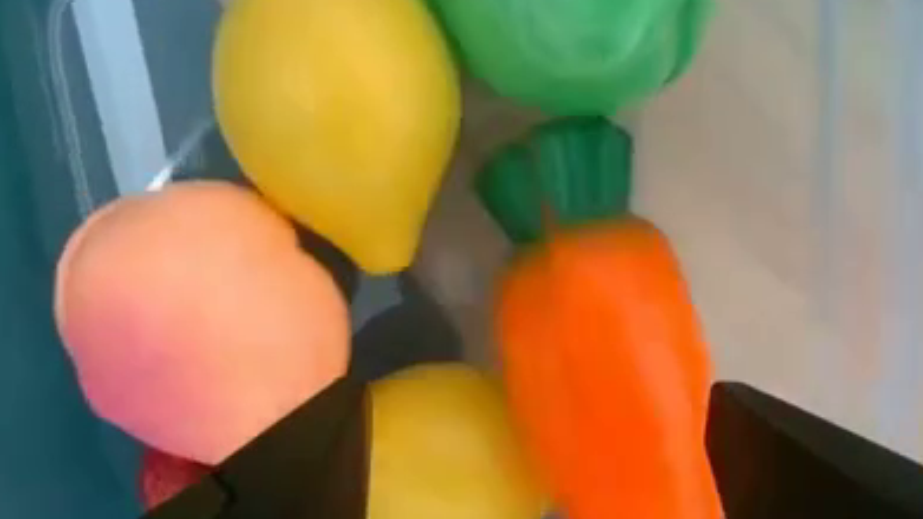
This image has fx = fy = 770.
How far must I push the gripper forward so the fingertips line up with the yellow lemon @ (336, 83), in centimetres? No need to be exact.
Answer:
About 3 cm.
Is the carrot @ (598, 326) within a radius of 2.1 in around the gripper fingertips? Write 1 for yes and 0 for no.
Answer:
1
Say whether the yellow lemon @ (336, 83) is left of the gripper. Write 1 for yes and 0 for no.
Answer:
1
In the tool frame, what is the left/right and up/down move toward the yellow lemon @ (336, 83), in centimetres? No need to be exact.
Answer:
3 cm left, 4 cm up.
